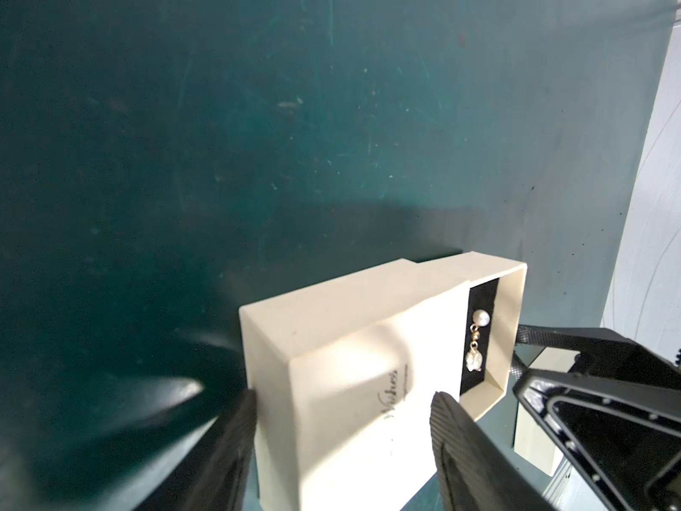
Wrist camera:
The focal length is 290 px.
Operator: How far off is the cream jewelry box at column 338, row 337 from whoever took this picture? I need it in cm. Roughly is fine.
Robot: 8 cm or so.
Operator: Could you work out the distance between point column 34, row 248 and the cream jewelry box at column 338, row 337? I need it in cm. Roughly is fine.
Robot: approx 7 cm
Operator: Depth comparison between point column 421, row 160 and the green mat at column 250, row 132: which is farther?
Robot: I'd go with point column 421, row 160.
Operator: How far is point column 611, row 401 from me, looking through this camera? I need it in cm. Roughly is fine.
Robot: Around 14 cm.
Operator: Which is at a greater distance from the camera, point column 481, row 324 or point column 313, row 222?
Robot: Point column 481, row 324 sits farther back.
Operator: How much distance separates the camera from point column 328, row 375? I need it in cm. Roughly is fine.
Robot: 8 cm from the camera.
